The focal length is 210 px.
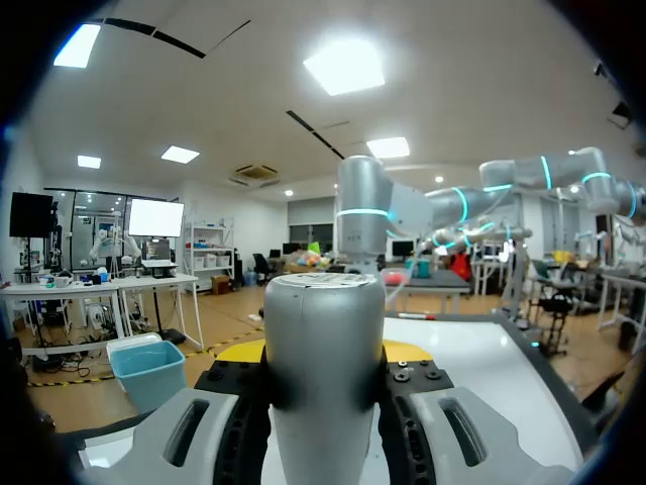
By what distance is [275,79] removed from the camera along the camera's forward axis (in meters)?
1.55

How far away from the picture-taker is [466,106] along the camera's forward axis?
1.66 m

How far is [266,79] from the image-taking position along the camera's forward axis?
153.7 cm

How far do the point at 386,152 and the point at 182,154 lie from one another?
11.310 feet

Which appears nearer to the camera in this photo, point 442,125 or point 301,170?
point 442,125

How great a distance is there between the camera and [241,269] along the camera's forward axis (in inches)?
199.75

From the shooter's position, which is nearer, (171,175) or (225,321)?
(225,321)

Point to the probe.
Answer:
(325,384)

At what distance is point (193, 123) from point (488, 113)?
147.24 inches

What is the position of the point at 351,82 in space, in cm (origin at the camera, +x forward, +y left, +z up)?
(155.6, -22.4, 158.8)

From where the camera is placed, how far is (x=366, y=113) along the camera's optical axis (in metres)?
2.20

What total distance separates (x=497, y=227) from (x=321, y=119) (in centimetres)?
232.6

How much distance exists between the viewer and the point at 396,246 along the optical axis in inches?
190.82

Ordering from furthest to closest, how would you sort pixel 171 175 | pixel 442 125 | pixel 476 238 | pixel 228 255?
1. pixel 228 255
2. pixel 171 175
3. pixel 442 125
4. pixel 476 238

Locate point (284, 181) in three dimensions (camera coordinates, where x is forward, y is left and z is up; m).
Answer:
(4.700, 1.014, 1.592)

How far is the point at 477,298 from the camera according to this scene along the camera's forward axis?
11.362ft

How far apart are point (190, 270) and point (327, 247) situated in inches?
134.33

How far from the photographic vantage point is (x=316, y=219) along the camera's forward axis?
5.68 metres
